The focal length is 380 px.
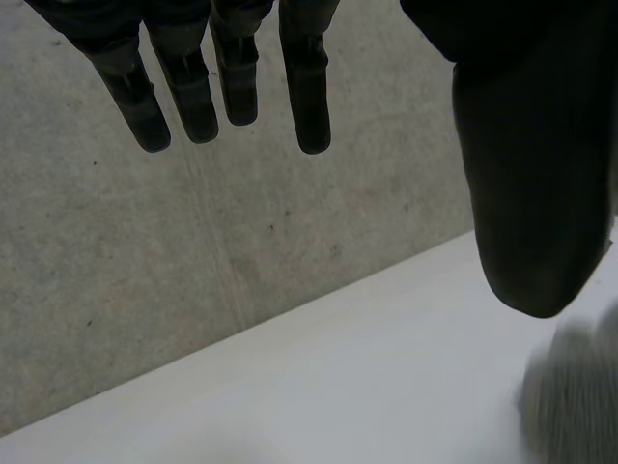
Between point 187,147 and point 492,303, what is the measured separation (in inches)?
19.79

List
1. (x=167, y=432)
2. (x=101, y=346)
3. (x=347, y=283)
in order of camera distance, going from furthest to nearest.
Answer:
(x=347, y=283) → (x=101, y=346) → (x=167, y=432)

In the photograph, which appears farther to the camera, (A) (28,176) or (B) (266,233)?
(B) (266,233)

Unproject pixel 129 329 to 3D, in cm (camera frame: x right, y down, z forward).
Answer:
(-26.6, 13.9, 55.8)

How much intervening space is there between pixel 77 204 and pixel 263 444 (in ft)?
1.36

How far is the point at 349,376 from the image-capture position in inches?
16.09

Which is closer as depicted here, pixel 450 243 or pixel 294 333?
pixel 294 333

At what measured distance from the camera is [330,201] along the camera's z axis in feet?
2.38

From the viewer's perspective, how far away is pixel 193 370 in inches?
21.00

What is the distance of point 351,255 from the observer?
74.6 centimetres

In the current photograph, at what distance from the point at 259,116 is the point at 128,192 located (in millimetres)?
253

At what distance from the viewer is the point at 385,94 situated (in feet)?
2.62

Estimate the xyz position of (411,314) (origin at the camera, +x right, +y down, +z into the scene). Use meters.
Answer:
(0.139, 0.108, 0.517)

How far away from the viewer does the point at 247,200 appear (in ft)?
2.13

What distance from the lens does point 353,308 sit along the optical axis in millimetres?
599

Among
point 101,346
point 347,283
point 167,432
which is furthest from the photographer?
point 347,283

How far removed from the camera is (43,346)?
0.51 m

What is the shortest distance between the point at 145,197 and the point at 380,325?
39.3 cm

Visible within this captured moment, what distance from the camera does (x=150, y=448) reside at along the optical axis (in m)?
0.38

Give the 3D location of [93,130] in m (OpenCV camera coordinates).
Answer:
(-0.313, -0.150, 0.542)

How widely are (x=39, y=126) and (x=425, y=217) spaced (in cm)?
71.5

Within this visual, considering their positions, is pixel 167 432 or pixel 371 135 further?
pixel 371 135

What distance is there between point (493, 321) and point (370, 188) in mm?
396
